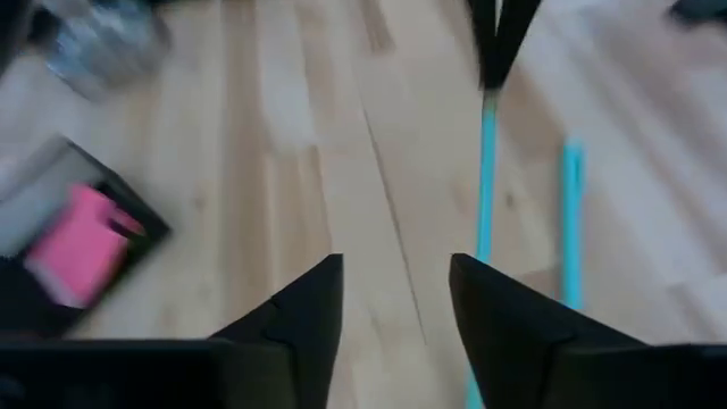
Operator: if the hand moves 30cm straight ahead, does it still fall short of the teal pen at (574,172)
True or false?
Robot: False.
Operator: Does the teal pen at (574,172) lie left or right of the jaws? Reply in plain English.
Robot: Compared with the jaws, the teal pen at (574,172) is off to the right.
